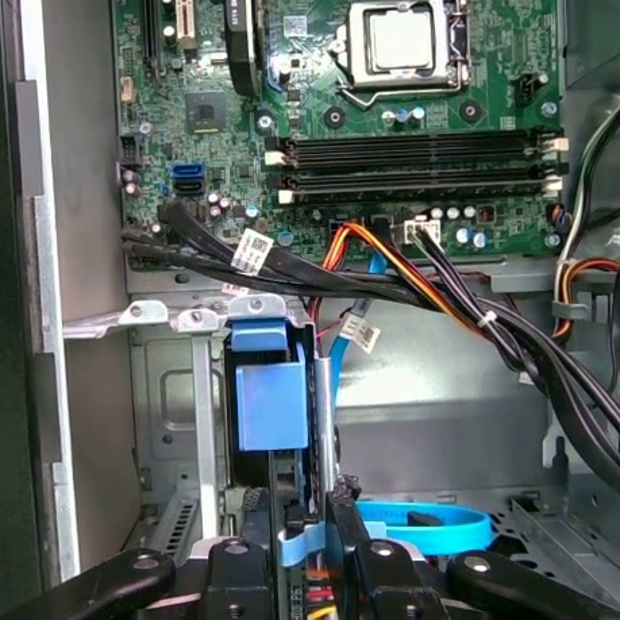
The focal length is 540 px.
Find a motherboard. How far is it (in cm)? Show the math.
Position in the image: (299, 103)
Opposite edges: (119, 116), (559, 116)
Span in pixels = 559 - 119 = 440 px
Physical span: about 24.4 cm
Depth = focal length * physical span / span in pixels = 540 * 24.4 / 440 = 29.9 cm
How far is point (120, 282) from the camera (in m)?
0.293
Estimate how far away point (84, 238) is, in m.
0.237
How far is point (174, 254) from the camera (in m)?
0.255
